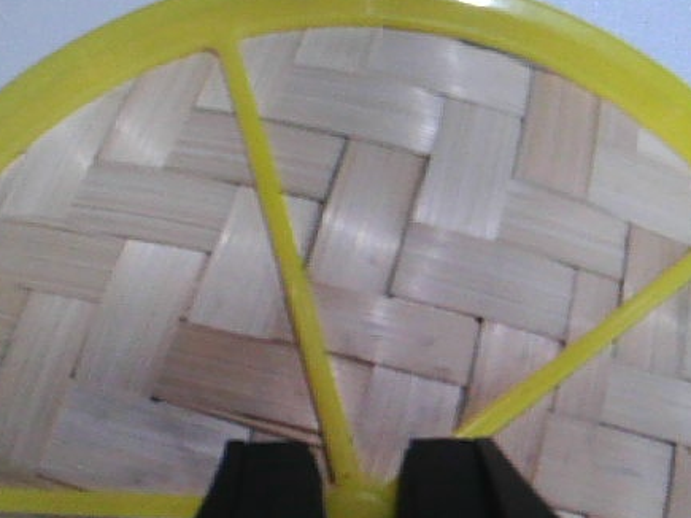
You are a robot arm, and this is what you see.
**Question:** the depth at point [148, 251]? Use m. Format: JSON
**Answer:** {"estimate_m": 0.146}

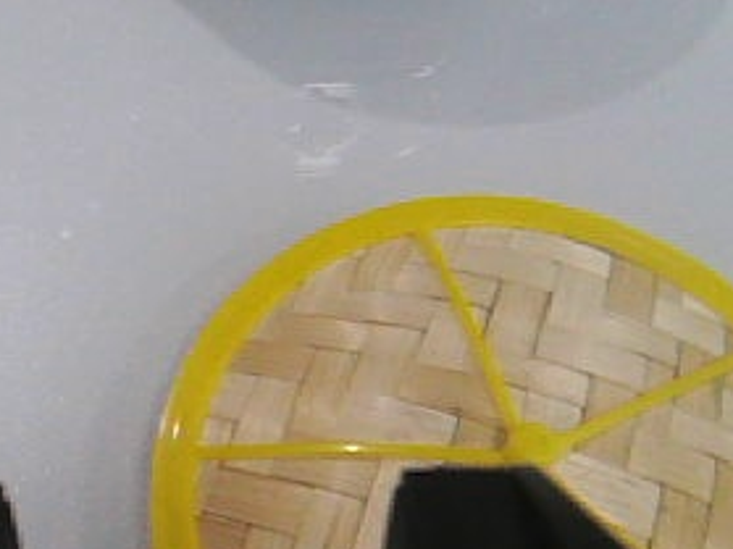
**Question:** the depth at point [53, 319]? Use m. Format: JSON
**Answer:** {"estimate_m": 0.446}

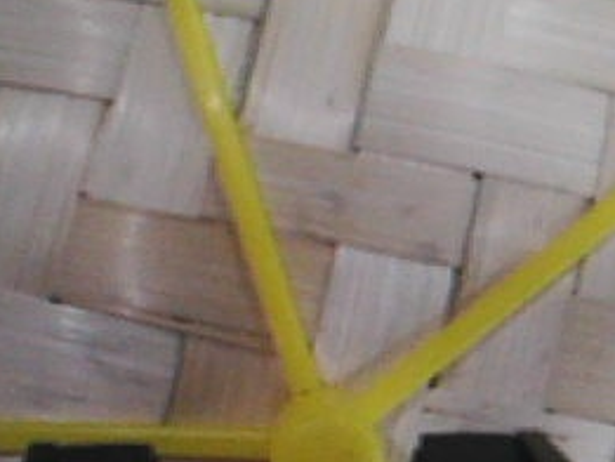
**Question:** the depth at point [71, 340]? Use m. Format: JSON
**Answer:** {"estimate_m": 0.157}

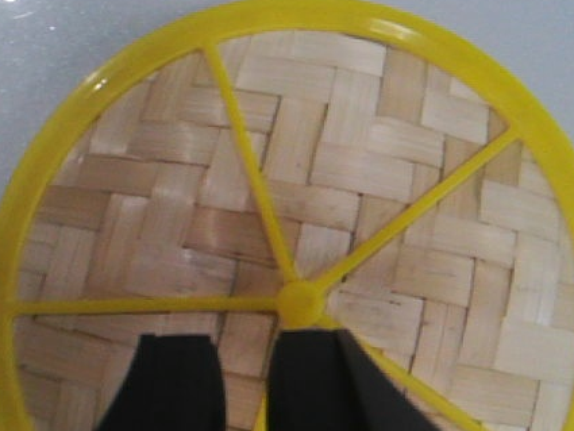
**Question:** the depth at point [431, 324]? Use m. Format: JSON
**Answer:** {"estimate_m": 0.215}

